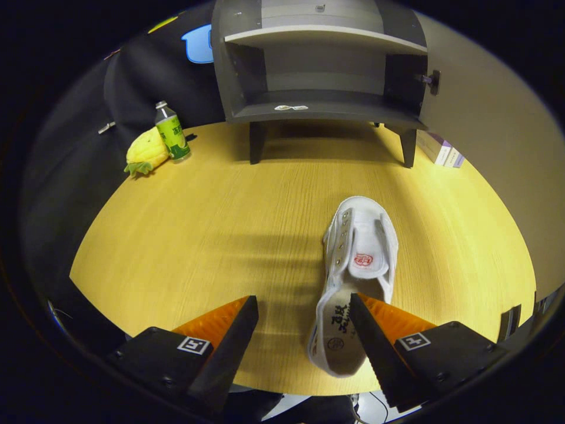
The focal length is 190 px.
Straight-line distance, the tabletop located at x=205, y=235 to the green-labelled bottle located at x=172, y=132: 31.6 centimetres.
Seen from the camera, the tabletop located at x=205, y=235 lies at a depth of 27.5 centimetres.
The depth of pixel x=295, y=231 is 25.8 centimetres.
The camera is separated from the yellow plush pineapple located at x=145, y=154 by 39.7 centimetres.
